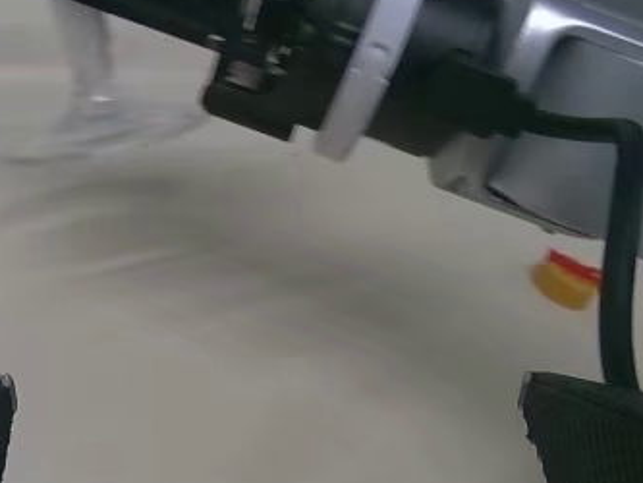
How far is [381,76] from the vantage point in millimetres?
202

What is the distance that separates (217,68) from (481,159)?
7.5 cm

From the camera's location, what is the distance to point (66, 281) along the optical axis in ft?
0.819

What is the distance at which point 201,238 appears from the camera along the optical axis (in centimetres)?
29.8

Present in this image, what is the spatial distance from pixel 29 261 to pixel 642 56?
190 millimetres

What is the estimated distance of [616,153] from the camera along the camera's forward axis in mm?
209

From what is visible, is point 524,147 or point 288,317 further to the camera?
point 288,317

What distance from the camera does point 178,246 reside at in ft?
0.948

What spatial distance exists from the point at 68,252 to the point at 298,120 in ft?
0.330

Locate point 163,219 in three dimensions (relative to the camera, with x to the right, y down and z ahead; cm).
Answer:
(-6.3, -0.9, 29.8)

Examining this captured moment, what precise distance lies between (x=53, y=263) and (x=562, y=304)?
9.14 inches

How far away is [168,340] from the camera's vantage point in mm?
247

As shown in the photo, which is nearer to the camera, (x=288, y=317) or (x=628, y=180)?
(x=628, y=180)

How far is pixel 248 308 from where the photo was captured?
0.905 feet

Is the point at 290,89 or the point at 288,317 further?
the point at 288,317

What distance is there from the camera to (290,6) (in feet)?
0.653

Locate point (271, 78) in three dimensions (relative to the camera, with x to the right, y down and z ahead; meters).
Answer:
(-0.014, -0.043, 0.208)

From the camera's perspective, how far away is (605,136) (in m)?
0.195

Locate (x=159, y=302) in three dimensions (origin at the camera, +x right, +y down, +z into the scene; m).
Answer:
(-0.056, 0.021, 0.260)

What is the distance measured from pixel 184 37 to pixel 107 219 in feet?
0.316
